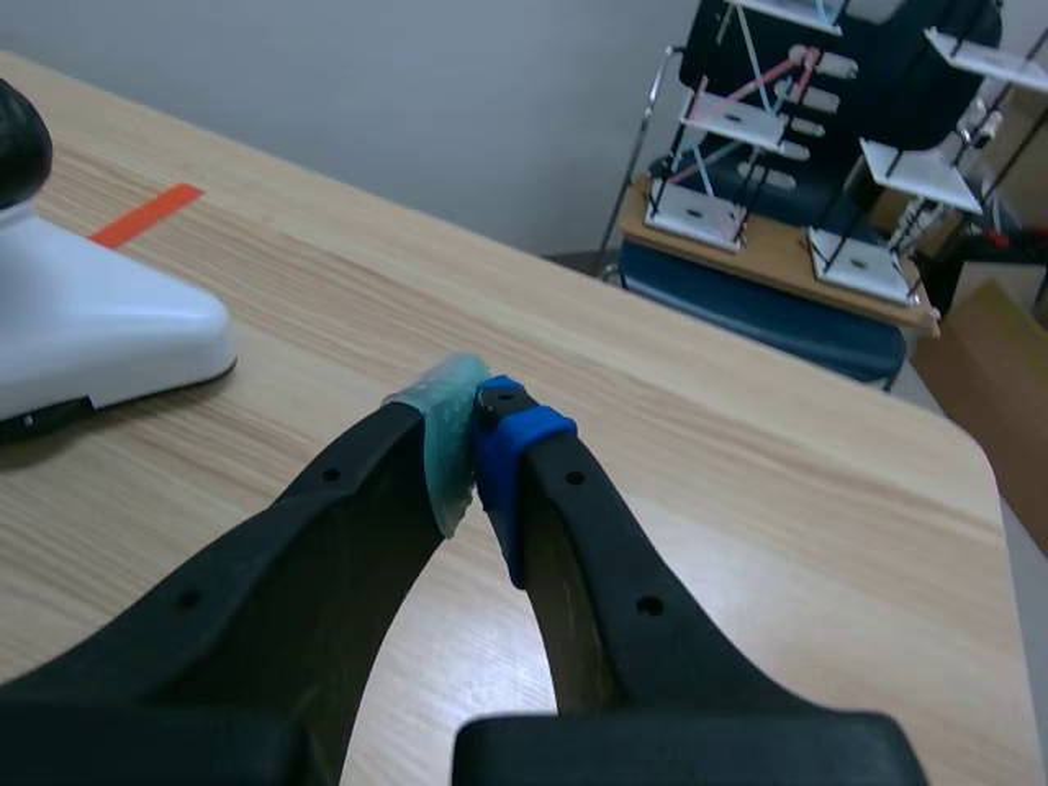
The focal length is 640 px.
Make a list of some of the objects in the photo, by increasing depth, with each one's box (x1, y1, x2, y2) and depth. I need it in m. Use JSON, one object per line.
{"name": "white and black device", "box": [0, 80, 236, 442], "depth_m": 0.270}
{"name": "wooden board", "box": [0, 56, 1040, 786], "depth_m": 0.323}
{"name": "orange tape strip", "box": [90, 183, 203, 249], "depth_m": 0.412}
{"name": "white shelf rack", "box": [925, 28, 1048, 93], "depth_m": 0.853}
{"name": "white shelf rack", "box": [860, 139, 982, 215], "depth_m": 0.870}
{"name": "white shelf rack", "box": [680, 93, 786, 152], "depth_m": 0.903}
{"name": "dark blue chair", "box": [598, 0, 1002, 390], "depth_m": 0.949}
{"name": "white shelf rack", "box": [809, 228, 914, 305], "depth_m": 0.961}
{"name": "wooden board", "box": [619, 175, 938, 336], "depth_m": 0.982}
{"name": "white shelf rack", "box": [645, 183, 742, 251], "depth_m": 1.009}
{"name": "cardboard box", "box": [868, 190, 960, 257], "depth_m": 1.080}
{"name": "cardboard box", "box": [912, 282, 1048, 555], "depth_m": 1.352}

